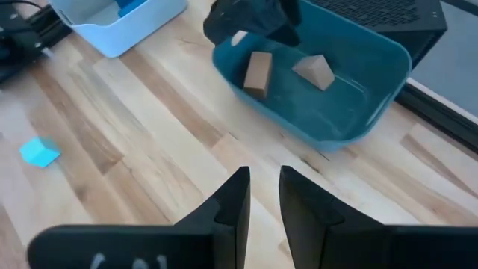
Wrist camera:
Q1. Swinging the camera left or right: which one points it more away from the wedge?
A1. left

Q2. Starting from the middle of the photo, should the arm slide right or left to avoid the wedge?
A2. left

